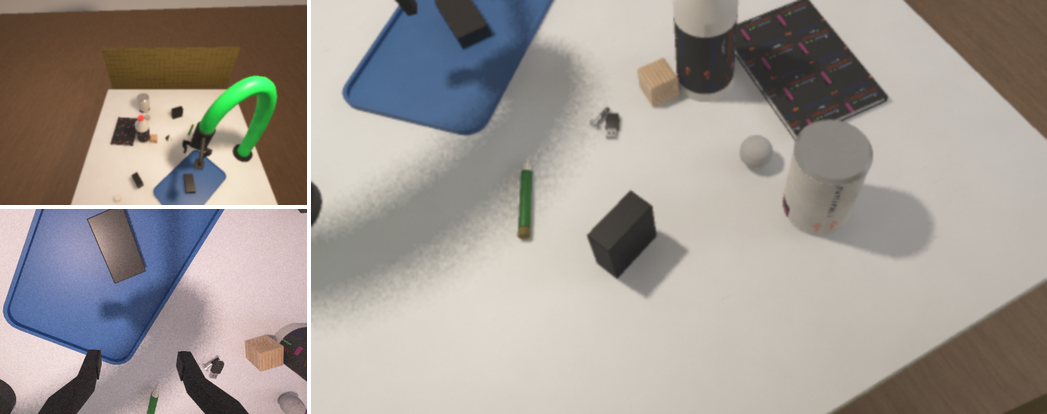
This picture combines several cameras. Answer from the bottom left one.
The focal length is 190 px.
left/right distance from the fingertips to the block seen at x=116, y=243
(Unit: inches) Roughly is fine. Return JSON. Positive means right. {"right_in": -1}
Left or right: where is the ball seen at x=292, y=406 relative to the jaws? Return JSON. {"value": "right"}
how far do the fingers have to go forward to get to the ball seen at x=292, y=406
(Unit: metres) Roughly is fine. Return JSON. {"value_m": 0.11}
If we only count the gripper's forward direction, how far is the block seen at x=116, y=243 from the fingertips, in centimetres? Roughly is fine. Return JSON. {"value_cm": 10}
